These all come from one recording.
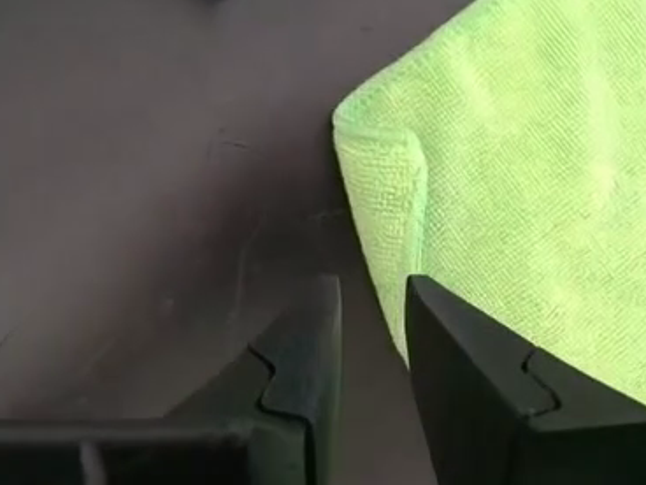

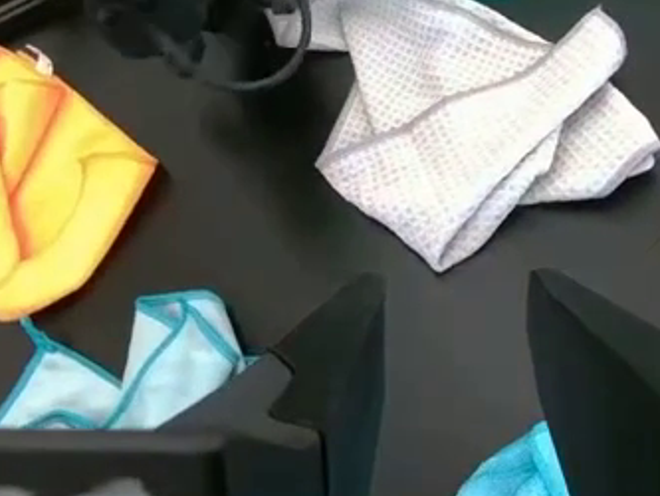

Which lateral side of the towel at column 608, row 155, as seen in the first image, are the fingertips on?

left

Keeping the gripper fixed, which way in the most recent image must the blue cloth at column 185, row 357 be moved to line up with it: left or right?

right

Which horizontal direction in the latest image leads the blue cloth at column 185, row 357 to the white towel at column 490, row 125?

right

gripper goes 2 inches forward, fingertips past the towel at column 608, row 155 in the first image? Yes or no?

no

